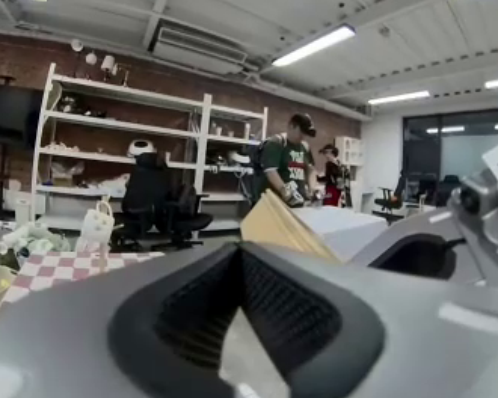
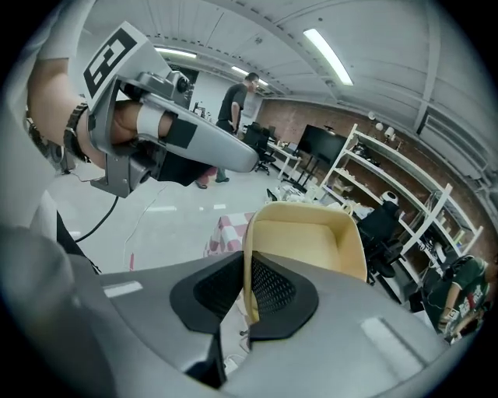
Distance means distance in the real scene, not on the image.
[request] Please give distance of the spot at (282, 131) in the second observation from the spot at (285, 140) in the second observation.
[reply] 42 cm
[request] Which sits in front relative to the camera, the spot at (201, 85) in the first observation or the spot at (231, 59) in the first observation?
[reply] The spot at (231, 59) in the first observation
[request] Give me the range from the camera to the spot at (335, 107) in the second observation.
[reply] 215 cm
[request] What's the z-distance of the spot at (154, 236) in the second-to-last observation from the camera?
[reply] 266 cm
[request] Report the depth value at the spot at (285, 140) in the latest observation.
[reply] 362 cm
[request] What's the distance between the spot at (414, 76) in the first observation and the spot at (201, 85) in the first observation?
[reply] 352 cm
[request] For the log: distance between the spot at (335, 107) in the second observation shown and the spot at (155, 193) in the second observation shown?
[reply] 415 cm
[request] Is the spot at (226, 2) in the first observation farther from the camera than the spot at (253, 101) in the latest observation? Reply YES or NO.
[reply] NO
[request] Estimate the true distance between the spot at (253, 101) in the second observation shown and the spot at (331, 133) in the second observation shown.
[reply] 402 cm
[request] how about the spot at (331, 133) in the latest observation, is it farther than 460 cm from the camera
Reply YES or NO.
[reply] NO
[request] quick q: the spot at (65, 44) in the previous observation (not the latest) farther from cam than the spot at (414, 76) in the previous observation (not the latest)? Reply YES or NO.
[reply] NO
